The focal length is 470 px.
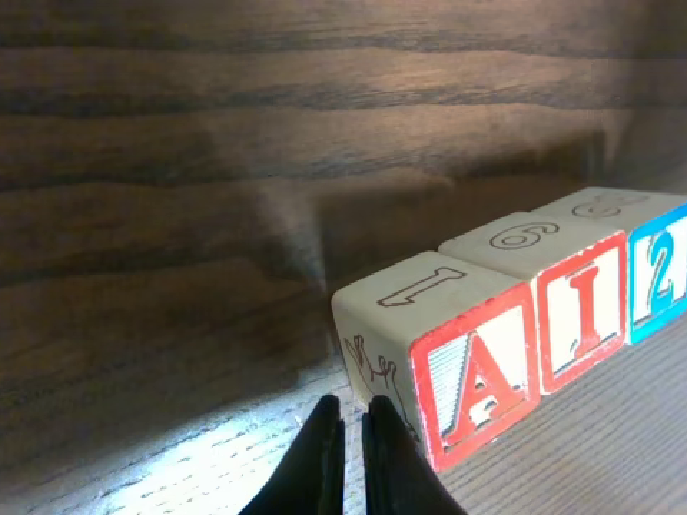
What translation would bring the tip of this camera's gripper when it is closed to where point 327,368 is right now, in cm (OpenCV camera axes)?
(-0.4, -0.8, 1.2)

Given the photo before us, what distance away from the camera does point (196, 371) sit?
92 mm

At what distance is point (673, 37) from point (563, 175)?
62 millimetres

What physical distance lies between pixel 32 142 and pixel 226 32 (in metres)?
0.037

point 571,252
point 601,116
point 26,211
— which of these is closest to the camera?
point 26,211

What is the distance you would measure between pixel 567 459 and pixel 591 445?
0.014 metres

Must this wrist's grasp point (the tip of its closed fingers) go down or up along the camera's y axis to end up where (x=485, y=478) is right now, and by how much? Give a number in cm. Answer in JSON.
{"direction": "down", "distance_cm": 3.5}

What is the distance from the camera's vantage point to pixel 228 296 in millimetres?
92

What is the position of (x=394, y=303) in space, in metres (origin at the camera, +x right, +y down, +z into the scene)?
(0.010, 0.009, 0.090)

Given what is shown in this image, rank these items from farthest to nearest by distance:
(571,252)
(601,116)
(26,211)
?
1. (601,116)
2. (571,252)
3. (26,211)

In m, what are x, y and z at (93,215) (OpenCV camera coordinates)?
(-0.042, -0.007, 0.078)

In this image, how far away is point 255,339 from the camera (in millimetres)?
97

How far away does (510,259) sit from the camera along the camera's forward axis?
0.318ft

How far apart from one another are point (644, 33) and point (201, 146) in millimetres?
134

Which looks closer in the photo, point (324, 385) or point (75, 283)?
point (75, 283)

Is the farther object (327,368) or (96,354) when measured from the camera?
(327,368)

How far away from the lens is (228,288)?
0.092 m

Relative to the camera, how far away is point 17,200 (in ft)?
0.239

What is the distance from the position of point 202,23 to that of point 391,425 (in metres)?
0.076

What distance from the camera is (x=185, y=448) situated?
0.310 feet

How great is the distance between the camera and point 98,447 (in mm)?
86

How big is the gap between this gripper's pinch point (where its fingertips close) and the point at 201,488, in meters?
0.034

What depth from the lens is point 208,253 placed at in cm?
8.9

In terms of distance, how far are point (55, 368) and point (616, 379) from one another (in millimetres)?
175

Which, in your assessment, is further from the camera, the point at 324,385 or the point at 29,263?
the point at 324,385

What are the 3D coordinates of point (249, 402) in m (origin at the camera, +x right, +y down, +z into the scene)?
(-0.020, 0.031, 0.099)

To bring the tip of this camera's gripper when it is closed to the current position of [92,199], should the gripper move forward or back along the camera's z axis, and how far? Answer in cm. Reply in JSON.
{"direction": "back", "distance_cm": 1.7}
